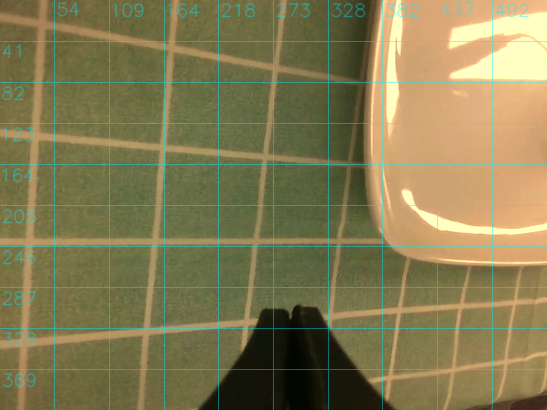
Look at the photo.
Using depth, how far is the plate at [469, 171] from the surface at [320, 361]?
22.9 cm.
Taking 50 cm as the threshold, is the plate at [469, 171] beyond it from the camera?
No.
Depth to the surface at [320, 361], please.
8.9 cm.
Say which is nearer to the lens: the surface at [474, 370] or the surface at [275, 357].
The surface at [275, 357].
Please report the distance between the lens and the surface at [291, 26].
23.5 cm.
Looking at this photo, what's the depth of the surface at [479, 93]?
28.2 cm.
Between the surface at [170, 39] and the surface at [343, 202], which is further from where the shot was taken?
The surface at [343, 202].
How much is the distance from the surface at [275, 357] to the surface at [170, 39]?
15.9 cm.
